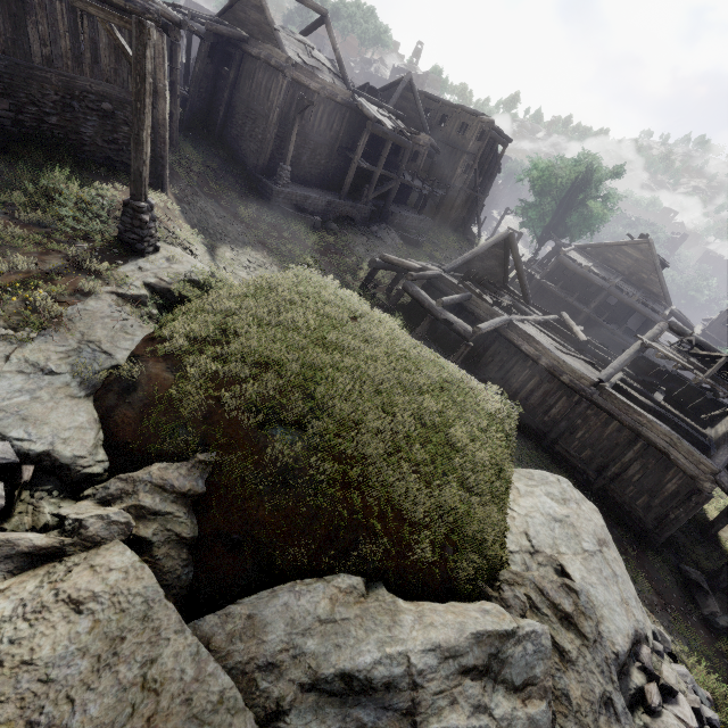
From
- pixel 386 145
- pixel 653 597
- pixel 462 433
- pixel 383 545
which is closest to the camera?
pixel 383 545

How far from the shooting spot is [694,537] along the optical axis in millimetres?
15680

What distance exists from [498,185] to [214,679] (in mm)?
86416

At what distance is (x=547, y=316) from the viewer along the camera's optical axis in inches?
877

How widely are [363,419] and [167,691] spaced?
468cm

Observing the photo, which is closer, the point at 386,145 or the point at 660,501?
the point at 660,501

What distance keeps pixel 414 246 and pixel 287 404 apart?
25.9m

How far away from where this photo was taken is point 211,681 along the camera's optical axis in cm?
397

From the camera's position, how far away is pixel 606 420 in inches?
579

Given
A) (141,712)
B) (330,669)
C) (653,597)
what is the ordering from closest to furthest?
(141,712), (330,669), (653,597)

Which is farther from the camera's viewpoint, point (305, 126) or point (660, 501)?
point (305, 126)

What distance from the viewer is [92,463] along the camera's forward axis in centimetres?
563

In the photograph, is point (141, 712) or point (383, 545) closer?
point (141, 712)

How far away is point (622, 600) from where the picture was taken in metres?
9.66

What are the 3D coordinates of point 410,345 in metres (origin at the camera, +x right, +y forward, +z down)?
(1.29, 10.23, -0.53)

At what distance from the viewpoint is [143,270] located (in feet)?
30.2

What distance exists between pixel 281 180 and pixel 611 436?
21.2 meters

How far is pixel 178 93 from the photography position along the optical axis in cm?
1709

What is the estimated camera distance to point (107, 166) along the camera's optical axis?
1315cm

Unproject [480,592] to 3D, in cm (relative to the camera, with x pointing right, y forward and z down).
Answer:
(215, 670, 420)

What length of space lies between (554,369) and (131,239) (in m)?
16.0

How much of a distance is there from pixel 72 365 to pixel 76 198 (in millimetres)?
7062

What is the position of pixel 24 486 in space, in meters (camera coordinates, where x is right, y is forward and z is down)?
(-4.70, 5.04, 1.69)
